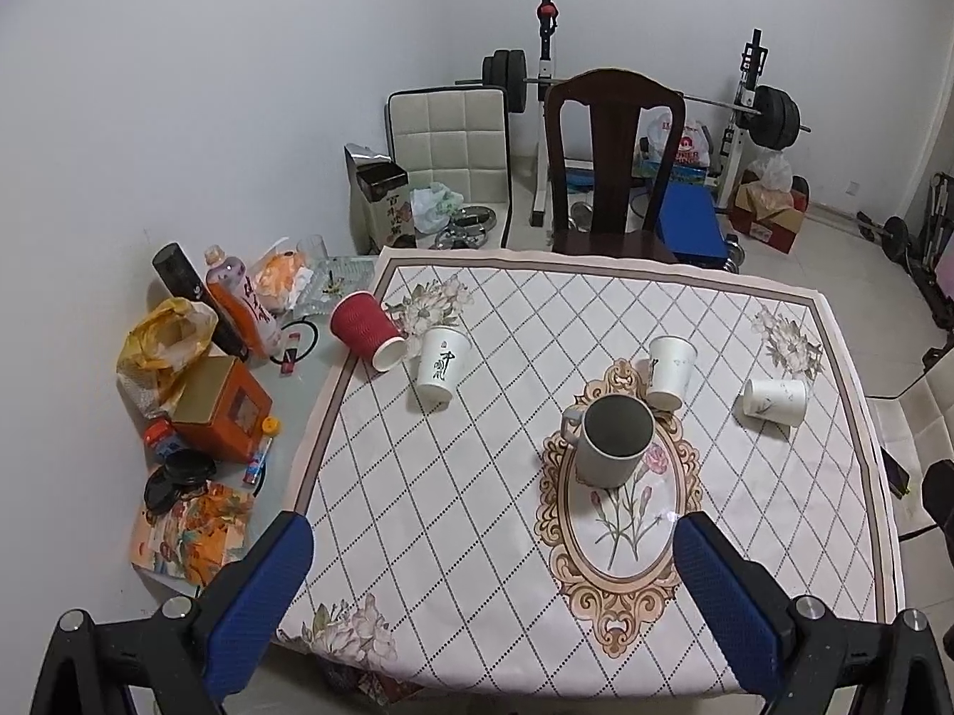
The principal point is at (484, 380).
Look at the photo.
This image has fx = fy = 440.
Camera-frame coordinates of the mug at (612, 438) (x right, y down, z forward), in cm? (14.0, 5.9, 48.8)
